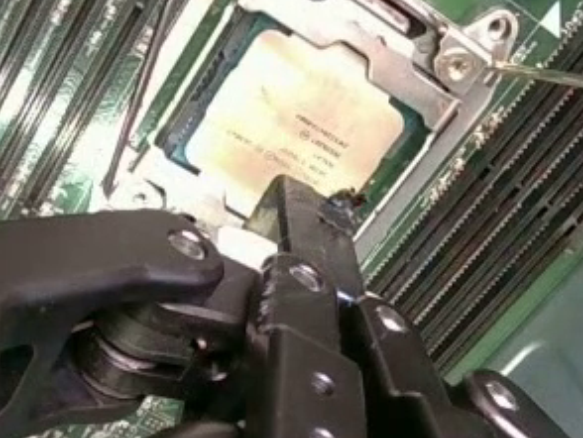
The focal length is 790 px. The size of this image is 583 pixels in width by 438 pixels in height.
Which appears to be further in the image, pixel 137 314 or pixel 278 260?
pixel 278 260

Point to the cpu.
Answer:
[296,127]

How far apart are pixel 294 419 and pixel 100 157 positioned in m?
0.131

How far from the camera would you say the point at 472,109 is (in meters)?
0.200

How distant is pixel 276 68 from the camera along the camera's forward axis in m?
0.186

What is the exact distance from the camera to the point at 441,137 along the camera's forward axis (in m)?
0.203

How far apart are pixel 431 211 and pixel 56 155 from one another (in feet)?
0.325

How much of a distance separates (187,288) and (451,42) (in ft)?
0.357

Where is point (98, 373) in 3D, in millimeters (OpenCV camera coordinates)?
(-26, 21, 105)

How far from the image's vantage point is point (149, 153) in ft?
0.639

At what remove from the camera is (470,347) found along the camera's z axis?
23.2 centimetres

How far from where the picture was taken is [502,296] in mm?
225

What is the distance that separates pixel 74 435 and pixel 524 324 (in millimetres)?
140

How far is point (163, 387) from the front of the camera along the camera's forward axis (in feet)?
0.356

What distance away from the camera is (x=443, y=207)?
21.1cm

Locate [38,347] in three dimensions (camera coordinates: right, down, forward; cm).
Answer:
(-3.0, 1.5, 9.1)

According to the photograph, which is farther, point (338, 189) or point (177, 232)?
point (338, 189)

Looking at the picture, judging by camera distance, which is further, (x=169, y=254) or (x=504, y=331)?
(x=504, y=331)
